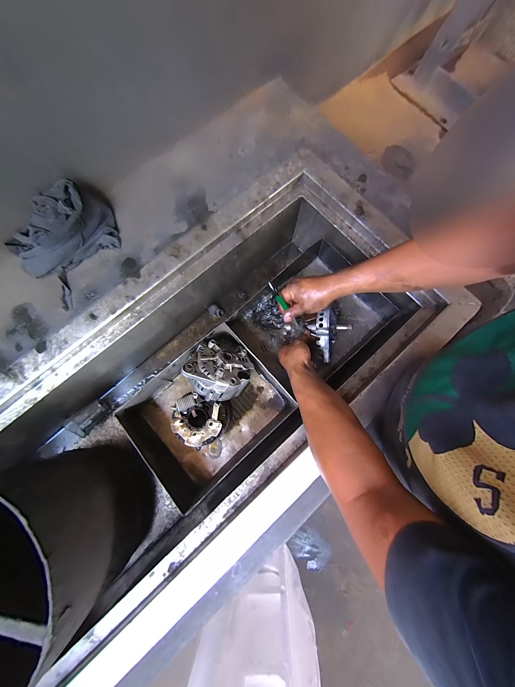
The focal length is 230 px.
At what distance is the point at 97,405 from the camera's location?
60.3 centimetres

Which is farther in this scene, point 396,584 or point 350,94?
point 350,94

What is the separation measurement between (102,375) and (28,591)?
0.358 m

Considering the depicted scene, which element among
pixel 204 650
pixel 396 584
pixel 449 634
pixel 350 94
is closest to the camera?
pixel 449 634

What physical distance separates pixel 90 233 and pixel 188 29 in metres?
0.404

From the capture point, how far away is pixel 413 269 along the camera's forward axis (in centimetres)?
37.2

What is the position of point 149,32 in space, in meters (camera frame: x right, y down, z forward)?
(-0.178, -0.513, 0.378)

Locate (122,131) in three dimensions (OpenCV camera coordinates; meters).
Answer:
(-0.266, -0.418, 0.453)

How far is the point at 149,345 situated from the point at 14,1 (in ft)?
1.766

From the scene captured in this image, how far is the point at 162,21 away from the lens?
383 mm

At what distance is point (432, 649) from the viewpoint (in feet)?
0.539

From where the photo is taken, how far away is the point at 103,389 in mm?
603

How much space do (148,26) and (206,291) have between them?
44.1 cm

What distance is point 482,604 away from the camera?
0.149m

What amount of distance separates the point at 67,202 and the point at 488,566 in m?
0.708

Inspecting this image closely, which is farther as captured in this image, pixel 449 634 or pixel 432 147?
pixel 432 147

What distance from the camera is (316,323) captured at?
1.790 ft

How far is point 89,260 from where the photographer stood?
479mm

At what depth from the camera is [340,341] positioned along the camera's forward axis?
0.635 m

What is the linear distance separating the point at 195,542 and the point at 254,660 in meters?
0.711

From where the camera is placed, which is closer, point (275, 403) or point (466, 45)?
point (275, 403)

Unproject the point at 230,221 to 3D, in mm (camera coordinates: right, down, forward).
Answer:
(-58, -267, 505)

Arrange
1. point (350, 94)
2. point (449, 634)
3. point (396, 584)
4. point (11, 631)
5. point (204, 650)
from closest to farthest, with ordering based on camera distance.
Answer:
point (449, 634) < point (396, 584) < point (11, 631) < point (204, 650) < point (350, 94)
